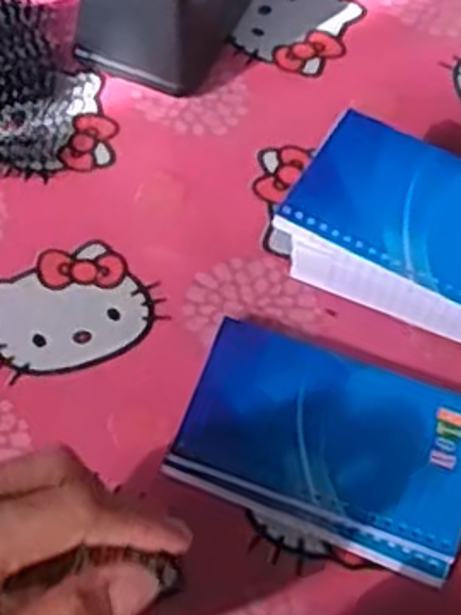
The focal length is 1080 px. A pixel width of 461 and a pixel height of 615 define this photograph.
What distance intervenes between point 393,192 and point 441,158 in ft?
0.128

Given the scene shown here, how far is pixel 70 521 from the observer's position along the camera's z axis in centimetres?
34.9

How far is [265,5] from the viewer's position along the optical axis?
2.225 ft

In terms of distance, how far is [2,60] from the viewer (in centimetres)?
61.0

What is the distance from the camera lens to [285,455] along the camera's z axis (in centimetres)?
49.6

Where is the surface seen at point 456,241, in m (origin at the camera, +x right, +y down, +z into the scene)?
(0.104, -0.031, 0.515)

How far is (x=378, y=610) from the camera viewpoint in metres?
0.475

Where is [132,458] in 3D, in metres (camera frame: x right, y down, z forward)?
(-0.046, 0.070, 0.504)

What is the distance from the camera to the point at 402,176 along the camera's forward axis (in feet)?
1.752

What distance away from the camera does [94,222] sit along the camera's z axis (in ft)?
1.887

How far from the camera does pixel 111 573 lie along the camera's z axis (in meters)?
0.360

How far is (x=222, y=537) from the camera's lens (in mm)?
488

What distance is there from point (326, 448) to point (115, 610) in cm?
17.0

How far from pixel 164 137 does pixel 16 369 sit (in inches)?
6.69

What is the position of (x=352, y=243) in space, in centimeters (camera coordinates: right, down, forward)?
(5.6, -3.0, 51.2)

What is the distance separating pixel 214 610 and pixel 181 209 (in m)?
0.217
